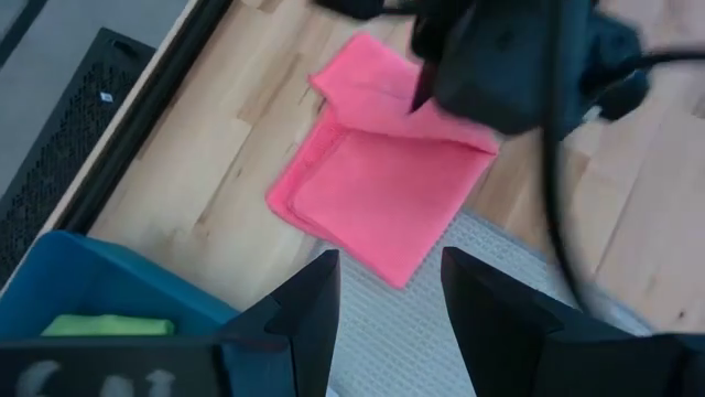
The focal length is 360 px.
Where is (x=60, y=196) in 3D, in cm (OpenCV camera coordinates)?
(-54.5, -1.0, 65.0)

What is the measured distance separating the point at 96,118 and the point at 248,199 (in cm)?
52.2

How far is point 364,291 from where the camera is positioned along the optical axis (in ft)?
1.068

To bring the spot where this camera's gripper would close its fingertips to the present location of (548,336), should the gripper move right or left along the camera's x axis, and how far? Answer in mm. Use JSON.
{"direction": "right", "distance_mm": 21}

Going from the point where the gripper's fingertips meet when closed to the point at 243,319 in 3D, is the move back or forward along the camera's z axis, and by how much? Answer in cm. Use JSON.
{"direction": "back", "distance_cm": 4.6}

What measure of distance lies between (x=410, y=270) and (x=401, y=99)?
0.163m

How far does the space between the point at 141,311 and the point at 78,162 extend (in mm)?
485

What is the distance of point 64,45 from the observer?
4.441 ft

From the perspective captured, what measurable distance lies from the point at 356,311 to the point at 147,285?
20.0cm

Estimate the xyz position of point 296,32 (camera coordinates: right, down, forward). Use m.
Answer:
(-0.062, -0.180, 0.376)

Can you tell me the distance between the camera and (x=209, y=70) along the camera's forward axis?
14.78 inches

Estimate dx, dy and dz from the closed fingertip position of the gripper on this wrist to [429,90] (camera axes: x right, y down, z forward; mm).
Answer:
(37, -91, 120)

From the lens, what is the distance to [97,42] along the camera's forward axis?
693mm

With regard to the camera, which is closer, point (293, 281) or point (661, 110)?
point (293, 281)

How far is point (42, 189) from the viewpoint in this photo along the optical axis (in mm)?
655

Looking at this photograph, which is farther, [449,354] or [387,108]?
[387,108]

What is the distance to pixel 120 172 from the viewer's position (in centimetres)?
35.9

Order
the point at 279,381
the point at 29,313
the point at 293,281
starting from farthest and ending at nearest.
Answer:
1. the point at 29,313
2. the point at 293,281
3. the point at 279,381

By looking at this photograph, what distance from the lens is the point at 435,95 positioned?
16.1 cm

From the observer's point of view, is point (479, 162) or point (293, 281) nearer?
point (293, 281)

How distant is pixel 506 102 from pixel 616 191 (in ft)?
0.864

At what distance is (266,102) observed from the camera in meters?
0.365

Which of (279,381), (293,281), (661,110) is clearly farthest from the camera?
(661,110)

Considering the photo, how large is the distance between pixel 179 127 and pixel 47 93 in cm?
140.0

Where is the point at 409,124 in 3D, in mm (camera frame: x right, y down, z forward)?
(51, -75, 342)

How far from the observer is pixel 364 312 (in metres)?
0.323

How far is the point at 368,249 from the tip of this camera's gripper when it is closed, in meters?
0.220
